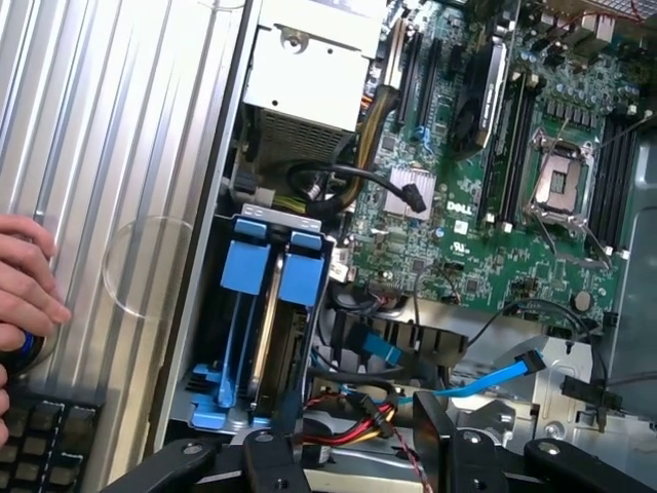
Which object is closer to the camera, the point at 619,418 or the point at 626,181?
the point at 619,418

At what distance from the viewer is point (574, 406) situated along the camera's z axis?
317 millimetres

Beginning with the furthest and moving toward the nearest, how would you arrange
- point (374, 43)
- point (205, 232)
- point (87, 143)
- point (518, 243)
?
point (518, 243), point (87, 143), point (374, 43), point (205, 232)

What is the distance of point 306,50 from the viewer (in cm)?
22.0

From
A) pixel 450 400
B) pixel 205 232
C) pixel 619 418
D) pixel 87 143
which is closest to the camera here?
pixel 205 232

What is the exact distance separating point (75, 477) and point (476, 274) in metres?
0.393

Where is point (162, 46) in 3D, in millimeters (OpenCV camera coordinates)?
(-153, -190, 371)

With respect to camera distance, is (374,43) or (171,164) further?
(171,164)

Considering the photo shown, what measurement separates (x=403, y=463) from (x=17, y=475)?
29.5 cm

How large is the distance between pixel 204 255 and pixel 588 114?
42.2 cm

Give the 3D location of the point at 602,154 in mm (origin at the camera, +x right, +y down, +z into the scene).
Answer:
(288, -101, 419)

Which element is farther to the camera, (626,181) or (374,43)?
(626,181)

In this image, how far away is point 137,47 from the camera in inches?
14.45

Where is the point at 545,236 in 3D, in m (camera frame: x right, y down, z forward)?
(0.206, -0.014, 0.379)

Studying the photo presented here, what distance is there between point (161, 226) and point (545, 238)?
0.361 m

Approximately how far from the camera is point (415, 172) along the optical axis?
37.5cm

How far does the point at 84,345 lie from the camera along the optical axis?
1.161 feet

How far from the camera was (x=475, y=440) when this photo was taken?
9.5 cm

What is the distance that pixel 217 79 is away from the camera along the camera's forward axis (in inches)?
14.94

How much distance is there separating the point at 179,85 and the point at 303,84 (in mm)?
209

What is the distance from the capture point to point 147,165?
367 millimetres

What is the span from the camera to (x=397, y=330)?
0.300 m

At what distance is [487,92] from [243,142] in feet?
0.679
